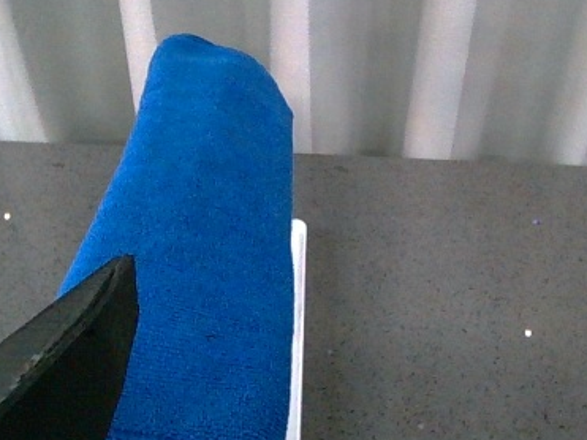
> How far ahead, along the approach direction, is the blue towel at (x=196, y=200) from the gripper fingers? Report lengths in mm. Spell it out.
one hundred eighty millimetres
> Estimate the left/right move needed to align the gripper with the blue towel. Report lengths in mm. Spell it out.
seventy-three millimetres to the left
